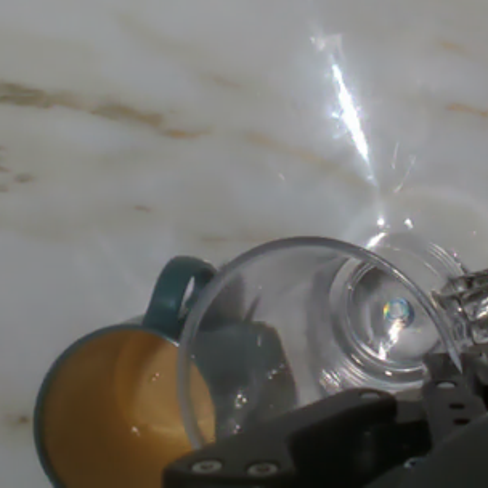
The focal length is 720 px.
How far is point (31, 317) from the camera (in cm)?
42.5
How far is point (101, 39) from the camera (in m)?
0.420
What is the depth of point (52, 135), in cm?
42.3
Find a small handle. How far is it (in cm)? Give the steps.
Location: (185, 270)
Edge pixels: (155, 330), (195, 259)
Span in pixels = sqrt((195 - 155)^2 + (330 - 259)^2) = 81 px
Physical span ≈ 3.9 cm
Depth = focal length * physical span / span in pixels = 720 * 3.9 / 81 = 34.7 cm
